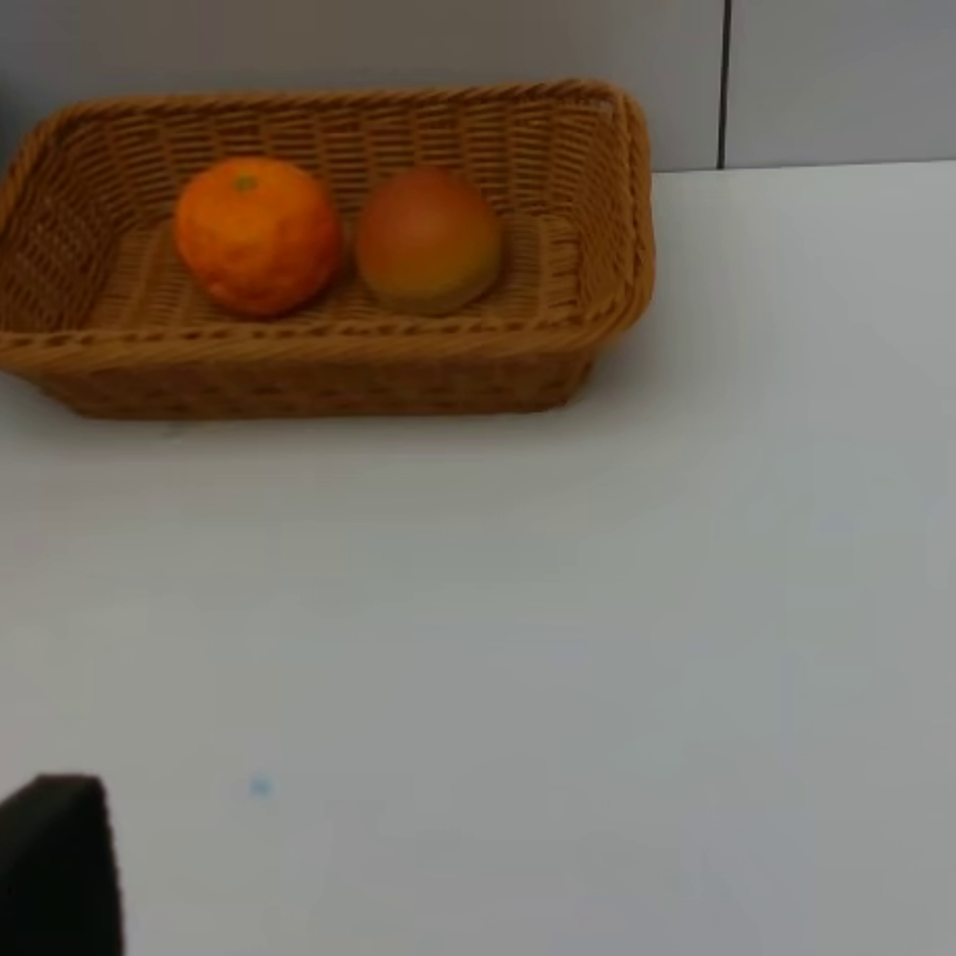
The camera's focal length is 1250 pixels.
Which way is the tan basket at pixel (x=298, y=378) from the gripper, left or right? Return JSON. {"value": "left"}
Can you tell how far the tan basket at pixel (x=298, y=378) is from the camera in inches? Return JSON. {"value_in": 20.9}
